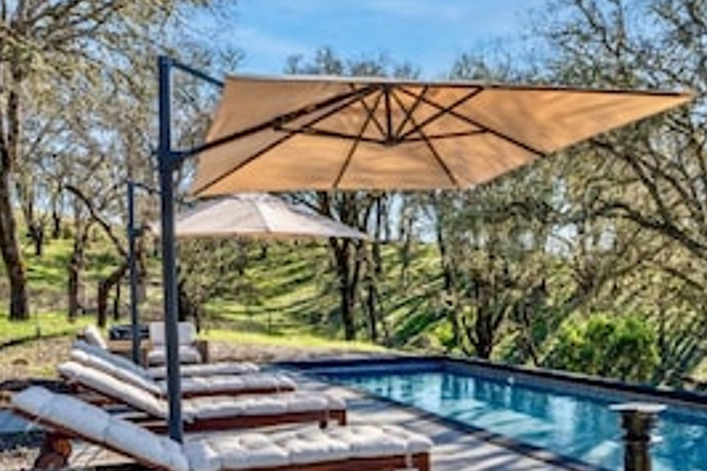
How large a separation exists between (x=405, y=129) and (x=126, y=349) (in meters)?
7.15

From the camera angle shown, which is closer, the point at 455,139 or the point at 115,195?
the point at 455,139

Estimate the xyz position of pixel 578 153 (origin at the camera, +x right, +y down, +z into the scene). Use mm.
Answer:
(3511, -1282, 13257)

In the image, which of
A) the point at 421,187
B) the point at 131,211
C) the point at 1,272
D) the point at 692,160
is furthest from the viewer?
the point at 1,272

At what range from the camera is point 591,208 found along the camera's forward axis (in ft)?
45.8

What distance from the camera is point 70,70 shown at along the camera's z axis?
14.2m

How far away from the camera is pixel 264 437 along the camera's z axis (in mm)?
5320

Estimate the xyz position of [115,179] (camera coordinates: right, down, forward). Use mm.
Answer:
(-4990, -1129, 20304)

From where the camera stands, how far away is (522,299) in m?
17.7

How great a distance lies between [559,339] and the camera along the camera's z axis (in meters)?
14.6

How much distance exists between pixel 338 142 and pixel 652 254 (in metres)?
9.47

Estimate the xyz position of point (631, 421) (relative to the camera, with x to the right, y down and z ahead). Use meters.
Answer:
(1.25, 0.84, 3.71)

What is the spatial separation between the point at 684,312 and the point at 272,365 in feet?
24.1

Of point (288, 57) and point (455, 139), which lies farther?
point (288, 57)

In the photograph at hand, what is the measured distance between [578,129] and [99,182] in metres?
16.9

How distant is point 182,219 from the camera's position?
9.77 m

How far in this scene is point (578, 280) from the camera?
15.3 metres

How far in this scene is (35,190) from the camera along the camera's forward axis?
21962 millimetres

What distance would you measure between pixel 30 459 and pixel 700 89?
402 inches

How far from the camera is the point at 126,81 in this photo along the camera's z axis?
51.0 feet

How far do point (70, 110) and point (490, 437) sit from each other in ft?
38.1

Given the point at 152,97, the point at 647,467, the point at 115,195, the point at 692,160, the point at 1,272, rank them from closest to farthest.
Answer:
the point at 647,467, the point at 692,160, the point at 152,97, the point at 115,195, the point at 1,272
